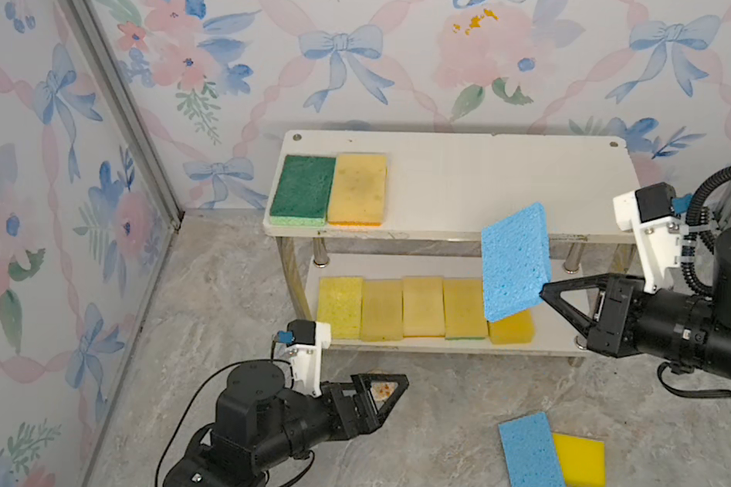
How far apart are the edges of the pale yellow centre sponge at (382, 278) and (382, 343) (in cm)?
11.9
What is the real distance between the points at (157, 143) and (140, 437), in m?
0.559
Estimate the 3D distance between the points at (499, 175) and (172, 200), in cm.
76.1
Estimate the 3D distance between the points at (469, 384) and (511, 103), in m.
0.520
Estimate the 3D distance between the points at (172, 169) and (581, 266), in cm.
83.2
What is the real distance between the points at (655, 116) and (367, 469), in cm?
82.3
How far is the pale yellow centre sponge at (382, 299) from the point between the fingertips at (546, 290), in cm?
47.1
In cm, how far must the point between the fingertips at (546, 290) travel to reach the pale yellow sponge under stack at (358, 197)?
29.3
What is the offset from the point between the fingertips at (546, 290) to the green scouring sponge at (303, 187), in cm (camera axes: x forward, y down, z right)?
19.0, -12.9, -27.2
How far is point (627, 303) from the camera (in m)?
0.456
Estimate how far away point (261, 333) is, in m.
1.042
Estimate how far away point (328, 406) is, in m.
0.655
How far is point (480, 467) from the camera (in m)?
0.892
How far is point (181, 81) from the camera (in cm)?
102.8
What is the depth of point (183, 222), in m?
1.233
